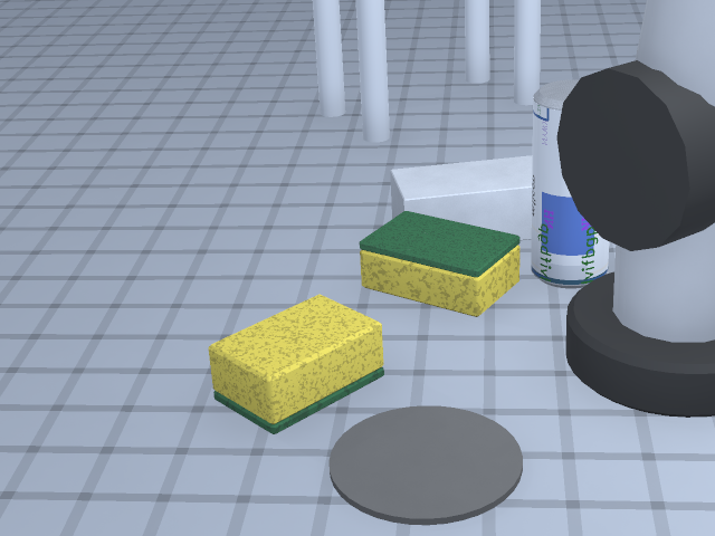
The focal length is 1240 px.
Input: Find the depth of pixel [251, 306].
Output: Approximately 33.5 inches
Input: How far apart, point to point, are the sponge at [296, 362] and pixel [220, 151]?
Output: Approximately 17.8 inches
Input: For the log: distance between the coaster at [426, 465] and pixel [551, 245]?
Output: Approximately 9.0 inches
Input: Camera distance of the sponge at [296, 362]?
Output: Approximately 27.8 inches
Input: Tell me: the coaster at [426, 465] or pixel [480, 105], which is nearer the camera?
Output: The coaster at [426, 465]
